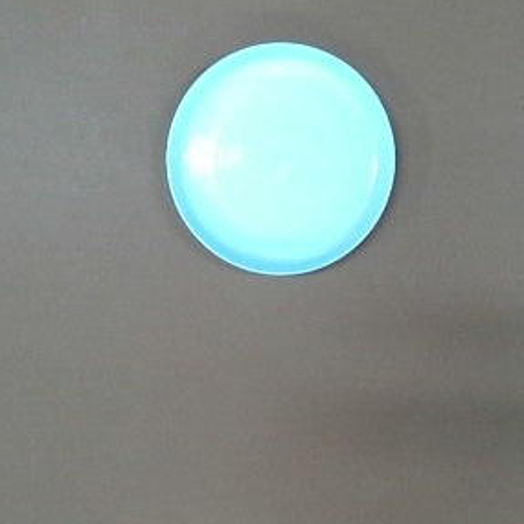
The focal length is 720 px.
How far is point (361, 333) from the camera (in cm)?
61.6
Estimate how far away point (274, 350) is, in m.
0.62
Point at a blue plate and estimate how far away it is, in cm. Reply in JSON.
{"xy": [282, 140], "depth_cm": 58.6}
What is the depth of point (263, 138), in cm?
58.5
